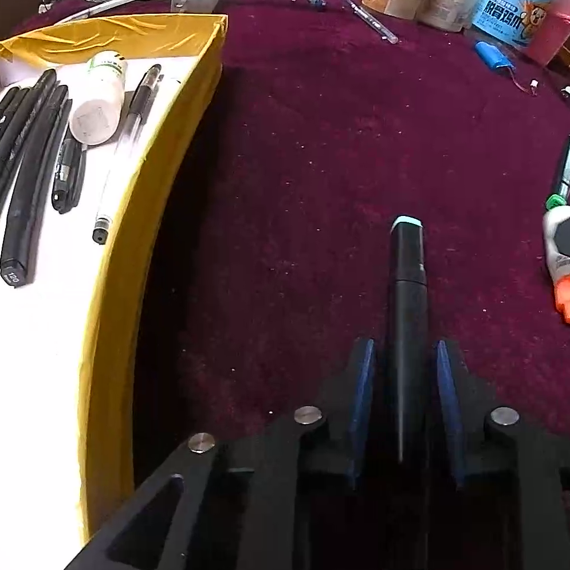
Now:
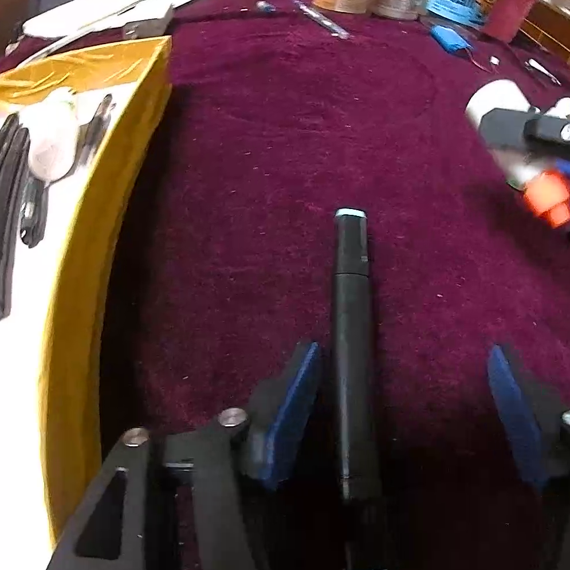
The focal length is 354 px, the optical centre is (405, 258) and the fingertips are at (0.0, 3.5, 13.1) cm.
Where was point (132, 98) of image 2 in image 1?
[191, 72]
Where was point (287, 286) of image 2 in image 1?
[341, 287]
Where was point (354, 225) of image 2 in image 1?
[413, 234]
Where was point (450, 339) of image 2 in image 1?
[496, 355]
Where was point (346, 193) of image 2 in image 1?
[399, 200]
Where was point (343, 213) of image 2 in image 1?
[401, 221]
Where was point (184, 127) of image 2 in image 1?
[234, 111]
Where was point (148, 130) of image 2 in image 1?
[201, 109]
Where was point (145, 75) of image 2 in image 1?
[205, 51]
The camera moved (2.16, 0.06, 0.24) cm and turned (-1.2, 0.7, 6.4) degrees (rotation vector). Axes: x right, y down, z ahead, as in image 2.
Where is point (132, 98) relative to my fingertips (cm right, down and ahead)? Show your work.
Same point in image 1: (191, 72)
Lens distortion: too large to triangulate
Depth ≈ 11.7 cm
Right of the camera ≈ -12.9 cm
Down from the camera ≈ -7.6 cm
From the fingertips = (right, down, depth) − fingertips = (-12.9, -7.6, 11.7) − (0.0, 3.5, 13.1) = (-12.9, -11.1, -1.4) cm
Between the fingers? no
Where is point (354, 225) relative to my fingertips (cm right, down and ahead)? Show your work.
Same point in image 1: (413, 234)
Lens distortion: small
Without the rotation = (413, 234) rotated by (1.2, -0.7, -6.4) degrees = (406, 226)
Shift in x = 406 − 354 = 52 px
Pixels from centre = 406 − 405 = 1 px
Depth = (focal length × move right − pixels from centre × move ahead) ÷ shift = (354 × 2.16 − 1 × 0.24) ÷ 52 = (764.64 − 0.24) ÷ 52 = 764.4 ÷ 52 = 14.7 cm
Right of the camera = (x − centre x) × depth ÷ focal length = (354 − 405) × 14.7 ÷ 354 = -2.1 cm
Down from the camera = (y − centre y) × depth ÷ focal length = (225 − 258) × 14.7 ÷ 354 = -1.4 cm
From the fingertips = (right, down, depth) − fingertips = (-2.1, -1.4, 14.7) − (0.0, 3.5, 13.1) = (-2.1, -4.9, 1.6) cm
Between the fingers? no
